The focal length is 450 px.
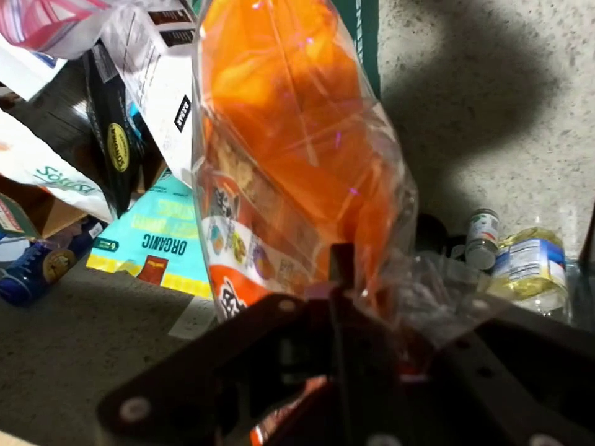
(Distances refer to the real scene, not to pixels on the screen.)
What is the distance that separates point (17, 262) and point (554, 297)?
983mm

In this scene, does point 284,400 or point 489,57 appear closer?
point 284,400

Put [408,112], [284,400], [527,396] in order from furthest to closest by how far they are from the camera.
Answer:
1. [408,112]
2. [284,400]
3. [527,396]

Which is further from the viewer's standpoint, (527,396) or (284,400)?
(284,400)

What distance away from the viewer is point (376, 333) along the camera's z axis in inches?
4.06

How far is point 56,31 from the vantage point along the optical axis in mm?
428

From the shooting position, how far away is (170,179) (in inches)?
26.86

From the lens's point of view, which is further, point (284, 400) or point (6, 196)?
point (6, 196)

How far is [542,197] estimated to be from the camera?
2.338ft

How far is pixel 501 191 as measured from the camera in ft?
2.381

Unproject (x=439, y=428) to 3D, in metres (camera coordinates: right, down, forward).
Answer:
(0.026, 0.038, 0.085)

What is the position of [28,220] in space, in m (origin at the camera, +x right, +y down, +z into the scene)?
(-0.426, -0.003, 0.695)

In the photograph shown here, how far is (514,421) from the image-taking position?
76mm

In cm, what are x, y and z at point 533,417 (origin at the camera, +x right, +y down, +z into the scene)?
(3.8, 3.2, 7.7)

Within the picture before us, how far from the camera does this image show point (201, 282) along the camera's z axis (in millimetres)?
607

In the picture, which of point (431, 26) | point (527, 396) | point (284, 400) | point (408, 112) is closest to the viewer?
point (527, 396)

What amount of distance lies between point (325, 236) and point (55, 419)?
74.8 centimetres

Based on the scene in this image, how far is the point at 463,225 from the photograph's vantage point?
780mm

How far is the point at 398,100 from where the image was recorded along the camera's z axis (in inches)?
26.94

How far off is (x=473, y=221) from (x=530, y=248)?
0.089 meters

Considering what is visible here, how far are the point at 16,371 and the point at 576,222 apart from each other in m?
0.977

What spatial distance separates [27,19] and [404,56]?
46.6cm

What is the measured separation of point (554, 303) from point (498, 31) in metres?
0.383
